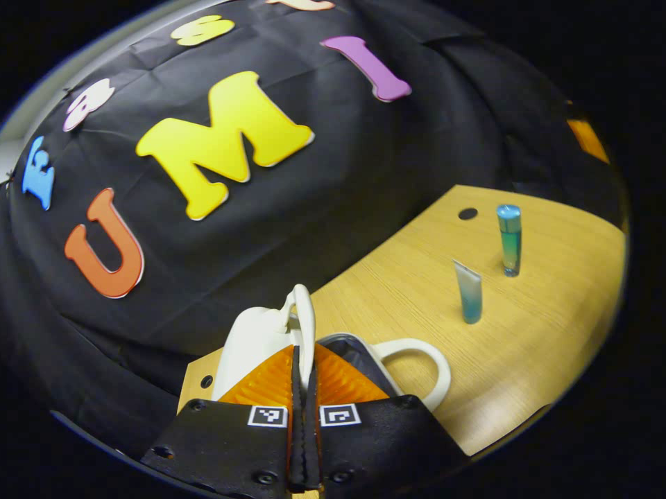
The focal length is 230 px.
Operator: What's the camera's distance to the translucent blue tube located at <470, 292>, in inches?
Robot: about 9in
Operator: How far away from the viewer does the point at <152, 227> sit, in inches?
Robot: about 15in
Operator: How far back from the lens is the point at <216, 367>, in inches?
Robot: about 17in
Operator: Which of the two, the point at <189, 380> or the point at <456, 393>, is further from the camera?
Robot: the point at <189, 380>
